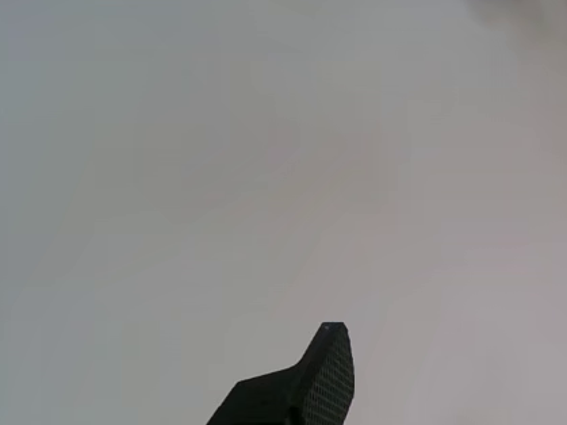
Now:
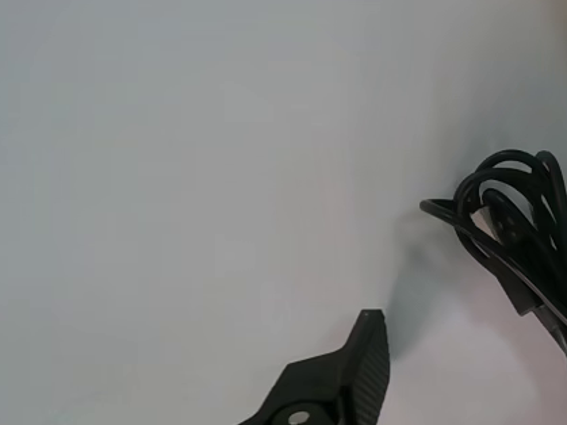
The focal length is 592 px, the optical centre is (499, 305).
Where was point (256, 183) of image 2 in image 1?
[525, 319]
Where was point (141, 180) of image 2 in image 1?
[470, 317]
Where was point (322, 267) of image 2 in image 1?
[560, 364]
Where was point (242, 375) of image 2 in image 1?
[522, 422]
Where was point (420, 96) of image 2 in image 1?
out of view
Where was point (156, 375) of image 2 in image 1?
[479, 419]
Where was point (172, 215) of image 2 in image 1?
[486, 335]
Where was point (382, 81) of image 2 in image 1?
out of view
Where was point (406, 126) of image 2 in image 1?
out of view
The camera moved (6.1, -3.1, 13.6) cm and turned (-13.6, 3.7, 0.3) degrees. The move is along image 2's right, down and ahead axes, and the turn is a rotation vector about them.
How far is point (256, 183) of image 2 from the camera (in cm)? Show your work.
Same point in image 1: (525, 319)
Lens distortion: small
With the camera's turn undone = (525, 319) rotated by (13.6, -3.7, -0.3) degrees = (486, 176)
Parallax in x = 486 - 256 = 230 px
Pixels from centre = 486 - 499 = -13 px
Depth = (focal length * move right - pixels from centre * move ahead) / parallax = (592 * 6.1 - (-13) * 13.6) / 230 = (3611.2 - (-176.8)) / 230 = 3788 / 230 = 16.5 cm
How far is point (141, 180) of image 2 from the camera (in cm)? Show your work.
Same point in image 1: (470, 317)
Lens distortion: small
With the camera's turn undone = (470, 317) rotated by (13.6, -3.7, -0.3) degrees = (430, 174)
Parallax in x = 430 - 141 = 289 px
Pixels from centre = 430 - 499 = -69 px
Depth = (focal length * move right - pixels from centre * move ahead) / parallax = (592 * 6.1 - (-69) * 13.6) / 289 = (3611.2 - (-938.4)) / 289 = 4549.6 / 289 = 15.7 cm
